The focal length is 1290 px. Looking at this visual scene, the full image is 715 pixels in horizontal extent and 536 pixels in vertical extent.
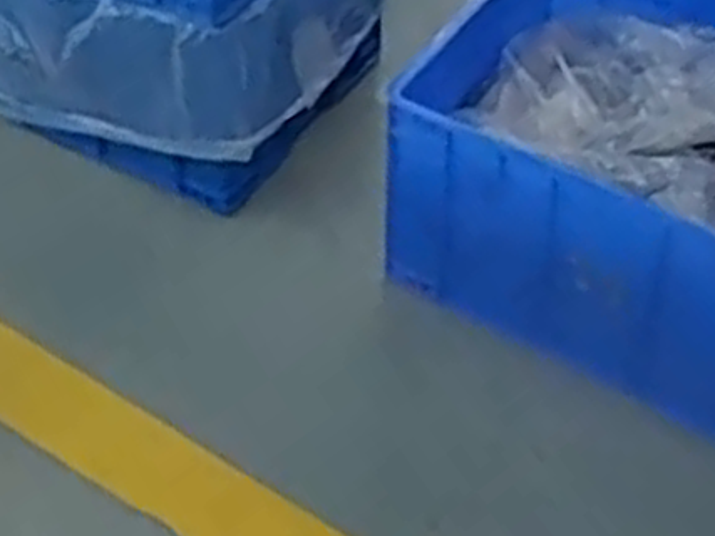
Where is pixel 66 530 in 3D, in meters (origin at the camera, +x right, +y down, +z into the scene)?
(-0.277, 0.249, 1.255)

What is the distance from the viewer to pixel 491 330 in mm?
1362

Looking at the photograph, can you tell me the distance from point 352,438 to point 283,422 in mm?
88

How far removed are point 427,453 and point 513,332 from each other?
0.16m

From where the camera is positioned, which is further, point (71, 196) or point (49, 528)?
point (71, 196)

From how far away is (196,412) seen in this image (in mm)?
1502

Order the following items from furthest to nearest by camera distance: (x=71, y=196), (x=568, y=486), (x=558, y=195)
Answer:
(x=71, y=196) > (x=568, y=486) > (x=558, y=195)

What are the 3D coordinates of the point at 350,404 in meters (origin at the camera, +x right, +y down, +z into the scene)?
(-0.007, 0.149, 1.421)

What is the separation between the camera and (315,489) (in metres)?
1.45

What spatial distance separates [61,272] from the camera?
153.3 cm

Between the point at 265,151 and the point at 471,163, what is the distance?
0.27m

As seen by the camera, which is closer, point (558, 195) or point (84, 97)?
point (558, 195)

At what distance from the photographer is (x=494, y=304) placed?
4.439 feet

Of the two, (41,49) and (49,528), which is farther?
(41,49)

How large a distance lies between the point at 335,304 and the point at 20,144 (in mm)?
428

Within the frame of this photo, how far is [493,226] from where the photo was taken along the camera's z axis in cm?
129.0

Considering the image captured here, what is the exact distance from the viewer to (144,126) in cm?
143.2

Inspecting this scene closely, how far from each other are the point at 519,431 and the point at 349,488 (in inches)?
8.41

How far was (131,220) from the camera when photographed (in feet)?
4.92

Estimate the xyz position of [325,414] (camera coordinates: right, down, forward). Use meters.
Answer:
(-0.035, 0.162, 1.437)

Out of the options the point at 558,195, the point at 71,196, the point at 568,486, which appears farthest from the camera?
the point at 71,196

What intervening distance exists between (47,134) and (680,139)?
0.73 m

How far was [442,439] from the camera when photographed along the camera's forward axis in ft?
4.52
